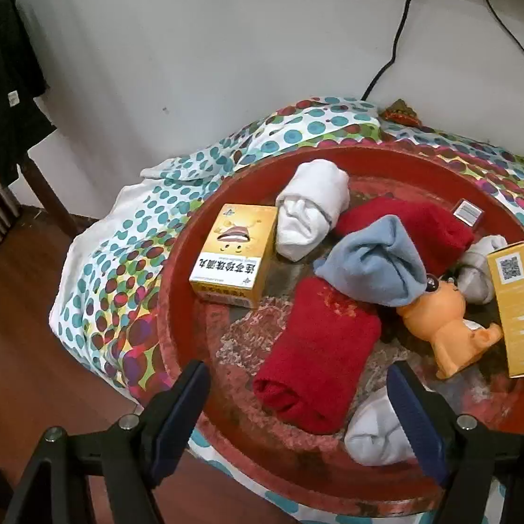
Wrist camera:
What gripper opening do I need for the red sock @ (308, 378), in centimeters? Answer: About 5.1 centimeters across.
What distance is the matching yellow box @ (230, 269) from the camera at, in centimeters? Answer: Its depth is about 20.3 centimeters.
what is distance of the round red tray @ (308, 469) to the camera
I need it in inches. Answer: That's 5.9 inches.
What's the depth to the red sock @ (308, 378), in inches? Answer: Depth: 5.5 inches.
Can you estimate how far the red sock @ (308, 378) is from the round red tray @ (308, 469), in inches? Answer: Close to 2.7 inches.
